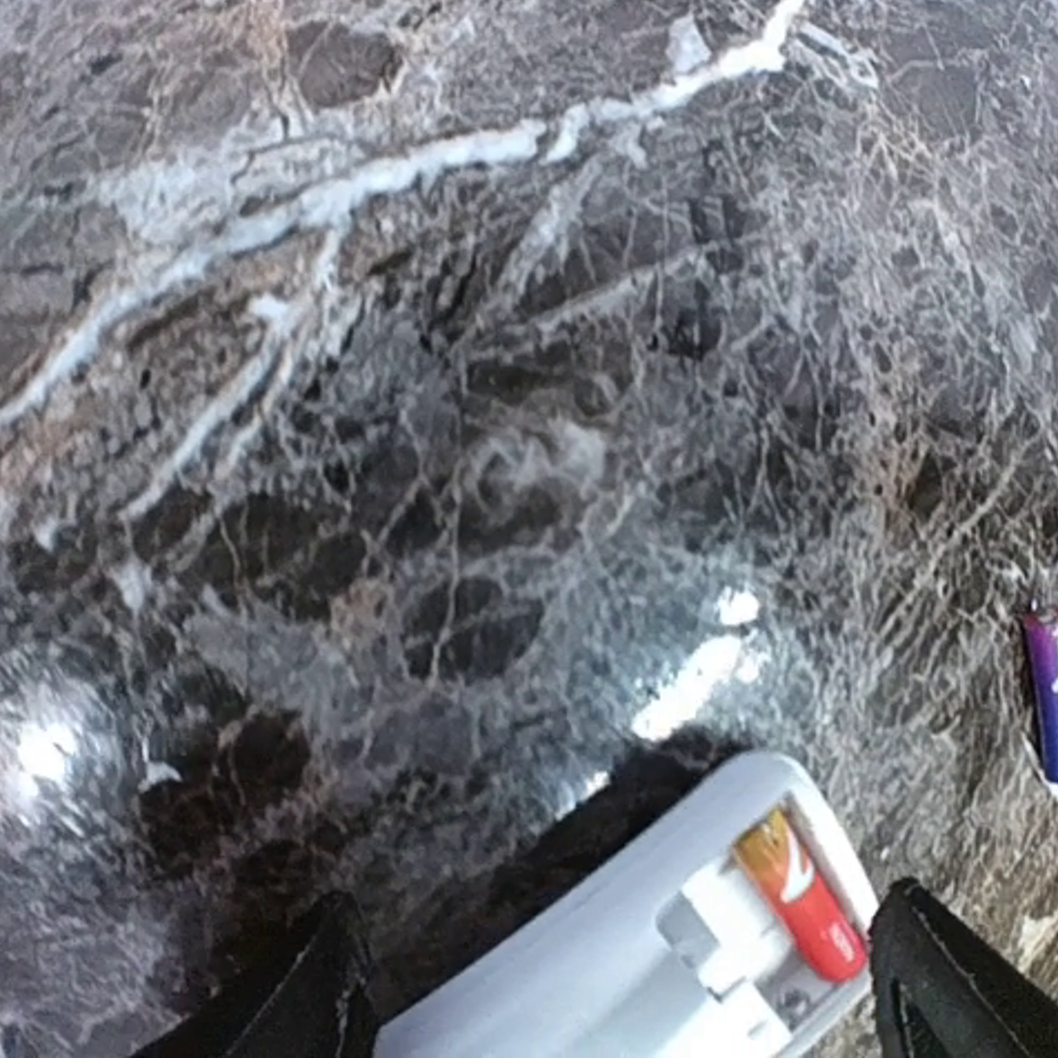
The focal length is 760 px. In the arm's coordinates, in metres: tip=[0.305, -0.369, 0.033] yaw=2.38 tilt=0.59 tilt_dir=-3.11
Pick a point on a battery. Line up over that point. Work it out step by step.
Battery: at (1047, 625)
Where the gripper would land: (605, 912)
Gap right in the image ≈ 0.105 m
Gap up in the image ≈ 0.030 m
Image right, in the arm's axes = (cos(yaw), sin(yaw)) = (cos(2.38), sin(2.38)) = (-0.724, 0.690)
Image up, in the arm's axes = (-sin(yaw), cos(yaw)) = (-0.690, -0.724)
Move = gap right × image right + gap up × image up = 0.105 × (-0.724, 0.690) + 0.030 × (-0.690, -0.724) = (-0.097, 0.051) m
Target = tip + move = (0.305, -0.369) + (-0.097, 0.051) = (0.208, -0.318) m
Distance to move = √((-0.097)² + 0.051²) = 0.110 m
Lined up to begin with (within 0.02 m)? 0.110 ≥ 0.02, so no
